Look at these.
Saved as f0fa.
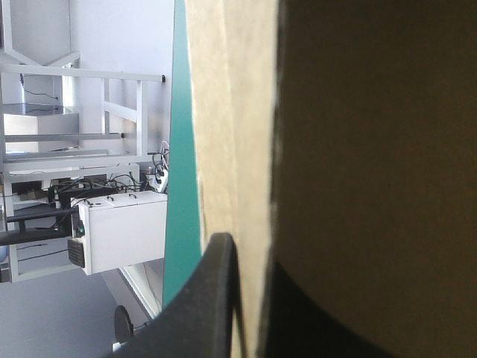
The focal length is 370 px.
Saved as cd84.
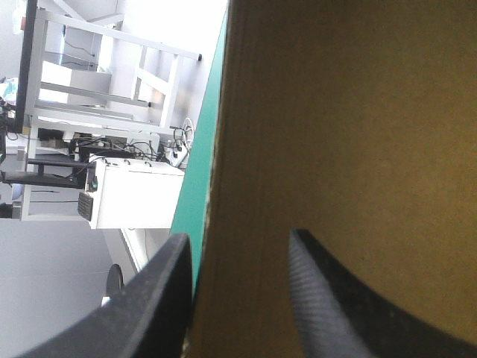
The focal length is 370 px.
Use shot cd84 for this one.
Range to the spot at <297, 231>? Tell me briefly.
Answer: It's about 113 mm away.
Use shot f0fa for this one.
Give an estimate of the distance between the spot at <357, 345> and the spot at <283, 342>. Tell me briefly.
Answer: Close to 12 mm.
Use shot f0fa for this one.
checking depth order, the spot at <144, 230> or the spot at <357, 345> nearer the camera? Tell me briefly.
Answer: The spot at <357, 345> is the nearer one.
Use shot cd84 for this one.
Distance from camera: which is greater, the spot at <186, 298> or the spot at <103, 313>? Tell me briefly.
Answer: The more distant is the spot at <186, 298>.
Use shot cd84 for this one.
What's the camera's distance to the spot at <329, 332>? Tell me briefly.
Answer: It's about 75 mm away.
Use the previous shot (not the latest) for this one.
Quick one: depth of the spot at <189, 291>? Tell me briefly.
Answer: 82 mm, roughly.
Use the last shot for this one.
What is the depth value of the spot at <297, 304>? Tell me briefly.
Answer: The depth is 105 mm.
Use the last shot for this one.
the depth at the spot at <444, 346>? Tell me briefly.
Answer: Maybe 59 mm.
